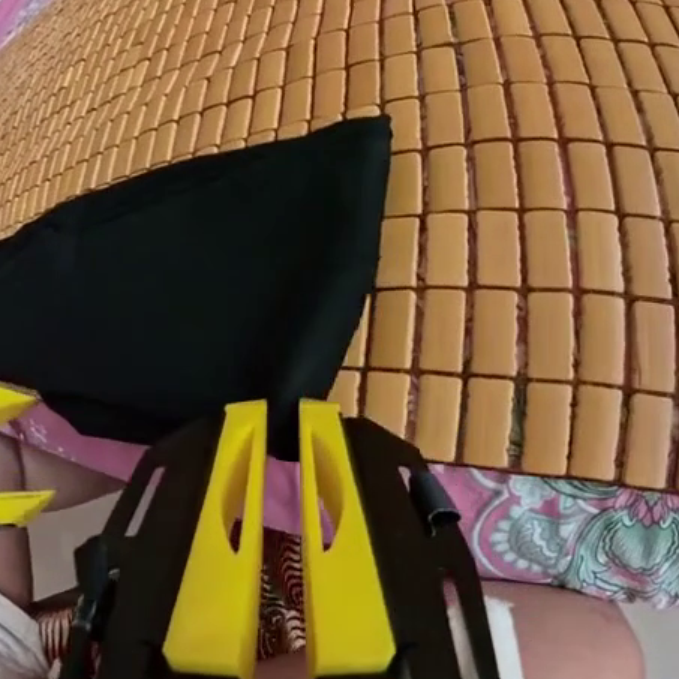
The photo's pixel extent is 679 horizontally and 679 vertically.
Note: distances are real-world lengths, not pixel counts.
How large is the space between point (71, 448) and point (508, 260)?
1.397ft

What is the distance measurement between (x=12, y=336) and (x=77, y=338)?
4.76 inches

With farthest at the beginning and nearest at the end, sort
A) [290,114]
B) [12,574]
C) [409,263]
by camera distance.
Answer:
[12,574], [290,114], [409,263]

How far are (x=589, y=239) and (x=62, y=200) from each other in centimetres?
50.8

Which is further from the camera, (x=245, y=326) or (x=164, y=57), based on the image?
(x=164, y=57)

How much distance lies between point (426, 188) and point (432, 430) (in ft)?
0.462

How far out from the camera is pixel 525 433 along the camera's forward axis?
0.197m

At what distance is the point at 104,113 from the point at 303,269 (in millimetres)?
393

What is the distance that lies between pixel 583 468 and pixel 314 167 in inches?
8.99

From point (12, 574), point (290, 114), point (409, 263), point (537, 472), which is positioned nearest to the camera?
point (537, 472)

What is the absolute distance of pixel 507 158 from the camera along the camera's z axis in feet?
0.750

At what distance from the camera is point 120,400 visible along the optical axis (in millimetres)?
278

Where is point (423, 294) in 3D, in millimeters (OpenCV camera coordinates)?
(46, -25, 232)

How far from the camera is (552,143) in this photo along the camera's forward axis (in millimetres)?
220

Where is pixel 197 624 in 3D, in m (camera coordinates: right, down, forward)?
(-0.022, 0.045, 0.054)

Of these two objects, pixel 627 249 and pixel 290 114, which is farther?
pixel 290 114

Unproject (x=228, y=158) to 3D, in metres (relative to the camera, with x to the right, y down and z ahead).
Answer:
(-0.077, -0.135, 0.289)

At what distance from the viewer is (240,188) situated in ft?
0.905

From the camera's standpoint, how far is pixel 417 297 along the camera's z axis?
0.233 meters

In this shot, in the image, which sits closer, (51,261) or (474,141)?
(474,141)

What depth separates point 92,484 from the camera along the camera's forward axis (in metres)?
0.653

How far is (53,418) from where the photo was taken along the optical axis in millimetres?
358

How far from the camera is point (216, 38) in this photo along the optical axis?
14.69 inches
